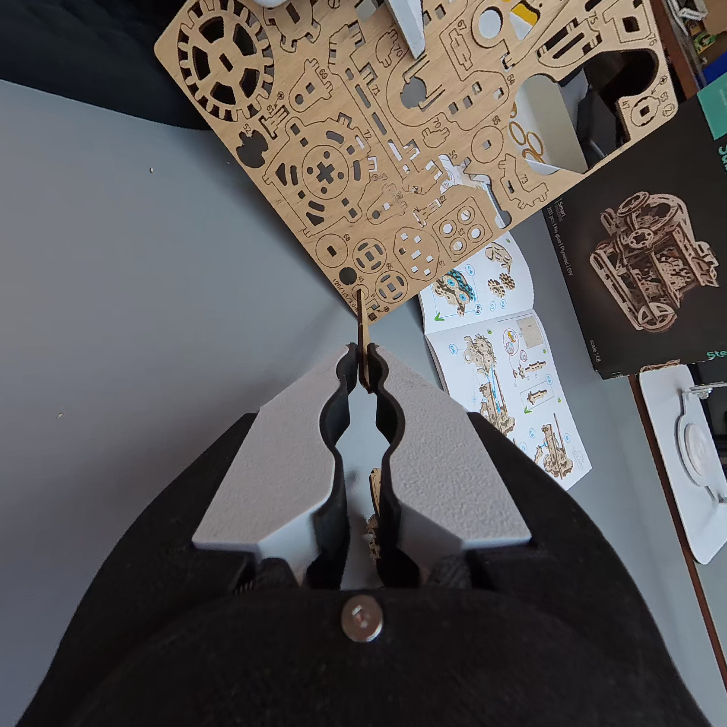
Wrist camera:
- Depth reading at the spot at pixel [550, 144] (cm)? Leave out the unit.
= 41.2
- Does the spot at pixel [305, 493] appear closer to the camera than the spot at pixel [59, 614] in this picture?
= yes
- Compute the norm of the vector from the spot at pixel [490, 480] to the spot at pixel [79, 535]. Give it in cm. Leave out the unit.
= 14.8
- nearer the camera? the spot at pixel [490, 480] or the spot at pixel [206, 274]
= spot at pixel [490, 480]
- Guess how far the spot at pixel [79, 535] is from the lens. Give it in cm. Leave out the unit.
= 12.8
- The spot at pixel [192, 363] is how far from the camera (cm)? Leave out the unit.
= 16.3
- How long would a straight line from the spot at pixel [305, 493] to the spot at pixel [206, 274] be (cm)? Leave out the unit.
= 14.3
- Find the distance between the spot at pixel [192, 363] and the spot at pixel [550, 144]. Give it in cm. Leave out the unit.
= 46.3
